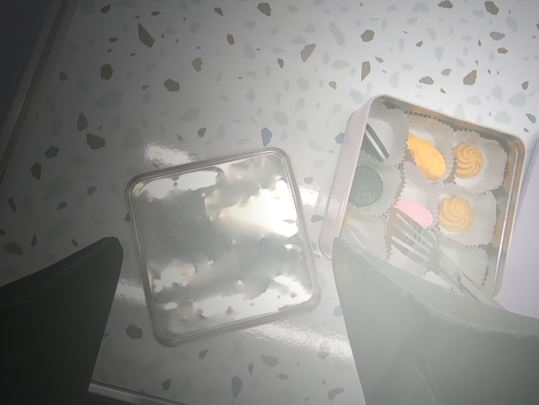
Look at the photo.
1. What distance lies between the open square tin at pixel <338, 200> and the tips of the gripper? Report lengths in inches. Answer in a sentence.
I'd put it at 10.4 in.
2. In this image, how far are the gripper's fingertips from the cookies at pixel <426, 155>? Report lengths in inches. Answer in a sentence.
It measures 13.3 in.
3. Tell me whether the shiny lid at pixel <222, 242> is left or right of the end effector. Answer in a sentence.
That's left.
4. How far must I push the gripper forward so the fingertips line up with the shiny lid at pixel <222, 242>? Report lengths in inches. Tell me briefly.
5.5 in forward.
